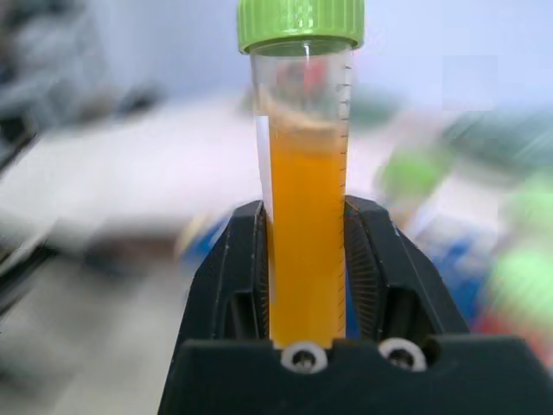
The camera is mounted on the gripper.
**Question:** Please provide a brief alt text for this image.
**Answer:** Black gripper holding a green-capped tube of orange liquid

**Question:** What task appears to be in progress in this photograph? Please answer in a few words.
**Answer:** Gripping and handling a capped sample tube

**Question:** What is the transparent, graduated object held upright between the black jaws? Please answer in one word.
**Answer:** Tube

**Question:** What distance separates pixel x=192, y=339 from the camera? In m, please.
**Answer:** 0.062 metres

